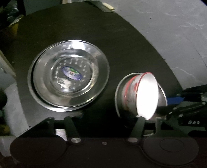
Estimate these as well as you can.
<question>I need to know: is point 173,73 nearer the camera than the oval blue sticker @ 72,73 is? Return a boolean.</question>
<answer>false</answer>
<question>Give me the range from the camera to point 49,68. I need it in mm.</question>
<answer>184 mm</answer>
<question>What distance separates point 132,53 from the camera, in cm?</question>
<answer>28.6 cm</answer>
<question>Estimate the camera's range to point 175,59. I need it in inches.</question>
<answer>11.5 in</answer>
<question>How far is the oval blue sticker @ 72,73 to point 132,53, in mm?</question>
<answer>197 mm</answer>
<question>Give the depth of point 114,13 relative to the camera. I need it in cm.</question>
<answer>38.4 cm</answer>
